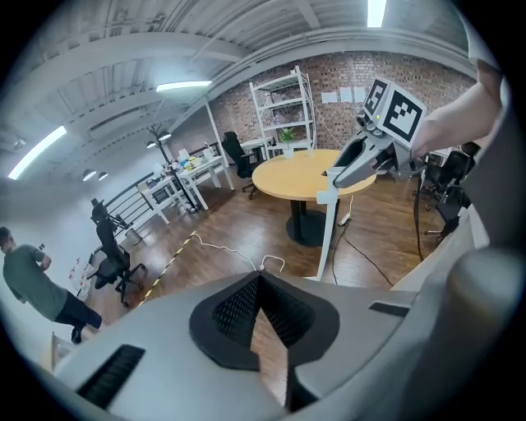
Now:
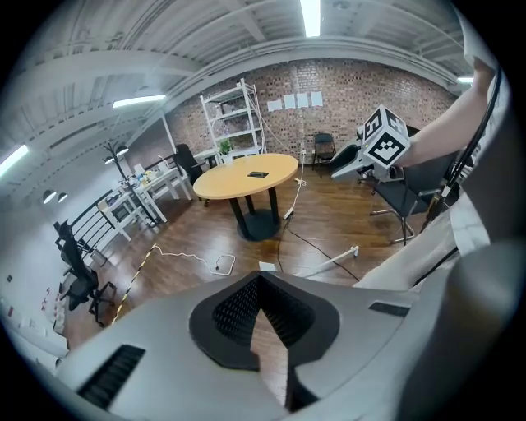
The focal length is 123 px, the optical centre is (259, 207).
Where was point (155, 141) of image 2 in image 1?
[198, 129]
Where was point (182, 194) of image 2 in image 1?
[224, 183]
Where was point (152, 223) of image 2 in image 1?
[192, 209]
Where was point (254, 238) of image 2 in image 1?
[306, 242]
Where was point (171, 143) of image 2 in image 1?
[214, 131]
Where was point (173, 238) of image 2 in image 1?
[214, 228]
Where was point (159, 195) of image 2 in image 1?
[200, 181]
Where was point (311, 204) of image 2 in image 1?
[367, 212]
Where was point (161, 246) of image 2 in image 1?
[201, 234]
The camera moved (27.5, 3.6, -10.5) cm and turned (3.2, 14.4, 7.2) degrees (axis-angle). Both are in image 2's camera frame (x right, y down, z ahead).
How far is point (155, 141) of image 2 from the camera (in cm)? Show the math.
In image 1: (198, 129)
Lens distortion: too large to triangulate
Depth by eye ~ 367.4 cm
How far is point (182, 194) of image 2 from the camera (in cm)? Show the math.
In image 1: (224, 183)
Lens distortion: too large to triangulate
Depth by eye ~ 290.5 cm
